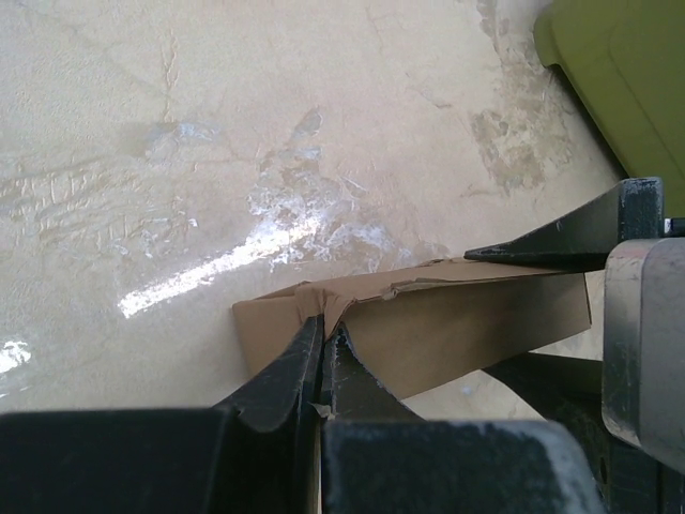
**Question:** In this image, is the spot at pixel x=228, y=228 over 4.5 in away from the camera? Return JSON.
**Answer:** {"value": true}

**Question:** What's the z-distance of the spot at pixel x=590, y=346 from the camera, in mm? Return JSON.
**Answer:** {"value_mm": 379}

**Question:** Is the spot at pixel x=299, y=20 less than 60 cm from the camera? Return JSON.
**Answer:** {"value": true}

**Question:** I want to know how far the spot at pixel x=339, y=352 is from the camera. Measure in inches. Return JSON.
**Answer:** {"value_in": 4.3}

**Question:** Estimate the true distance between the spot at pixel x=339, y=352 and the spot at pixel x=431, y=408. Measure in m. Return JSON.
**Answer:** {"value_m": 0.204}

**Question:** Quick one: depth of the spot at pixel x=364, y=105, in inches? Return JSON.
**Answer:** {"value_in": 12.4}

